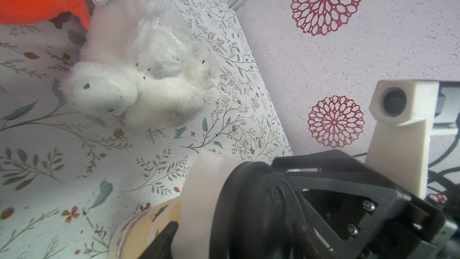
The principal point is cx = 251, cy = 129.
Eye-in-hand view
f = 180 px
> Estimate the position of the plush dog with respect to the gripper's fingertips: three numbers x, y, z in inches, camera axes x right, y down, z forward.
(-3.4, -4.3, 2.1)
